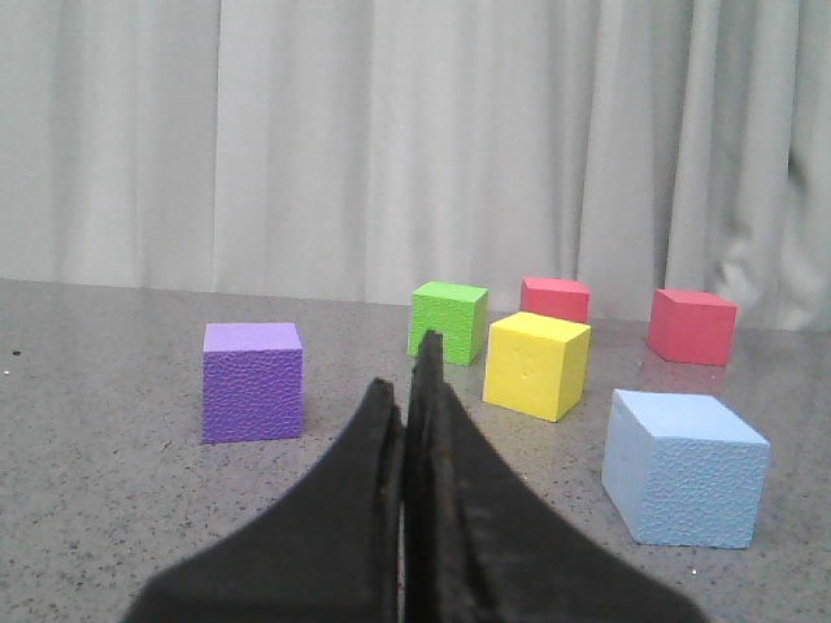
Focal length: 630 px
Question: What's the depth of the purple cube in this frame? Measure in centimetres. Just the number.
Answer: 39.5

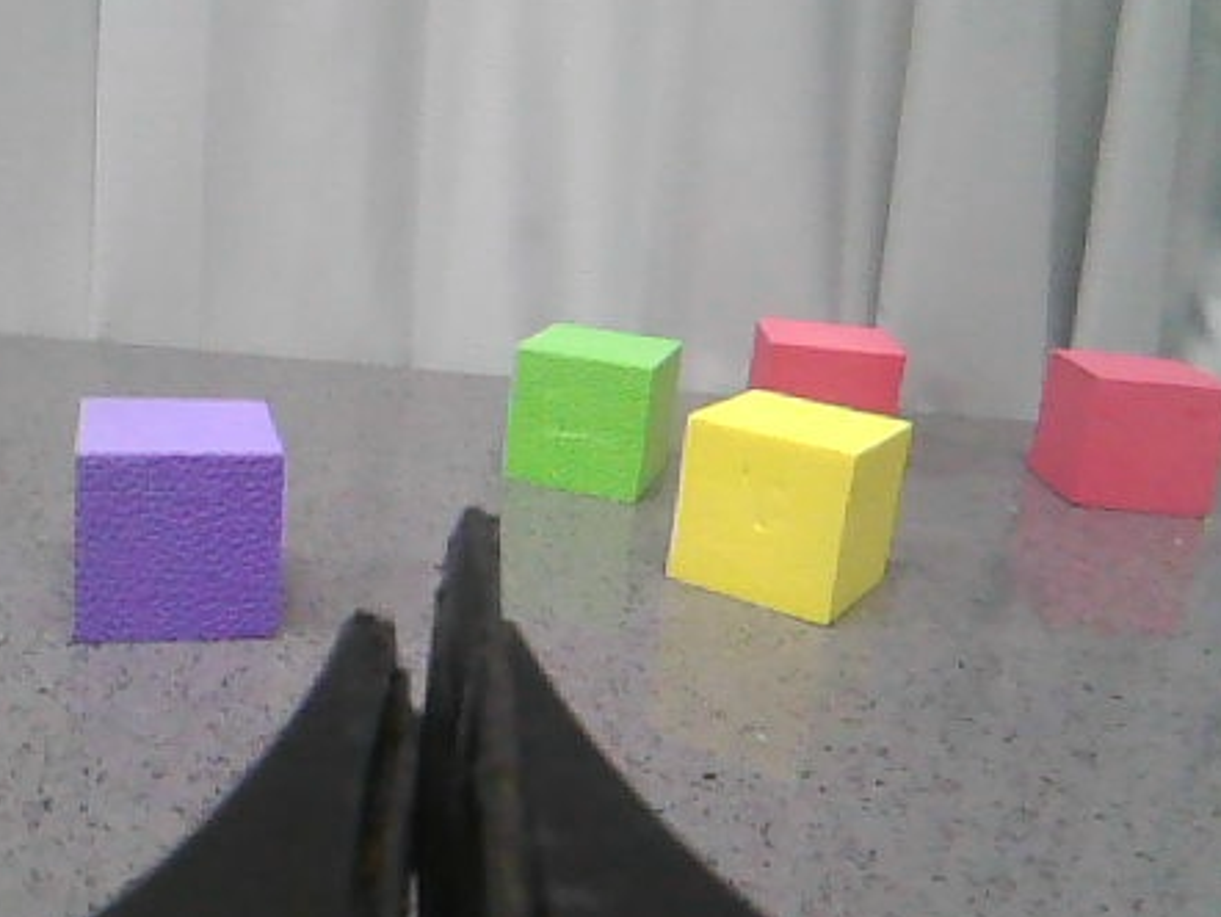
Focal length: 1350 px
Question: What's the depth of the purple cube in this frame? Measure in centimetres. Just the number.
Answer: 39.4

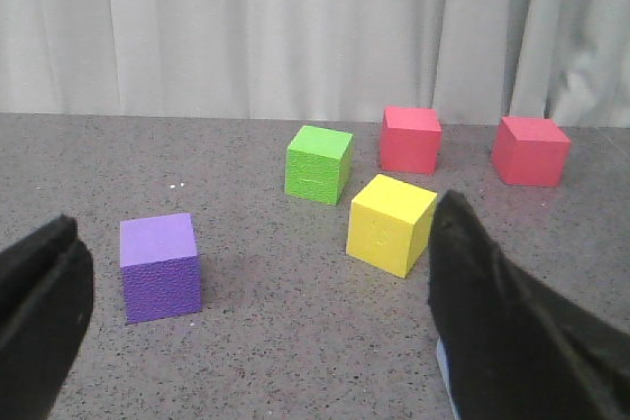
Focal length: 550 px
Question: What's the depth of the purple cube in this frame? Measure in centimetres. Just the number.
Answer: 43.7

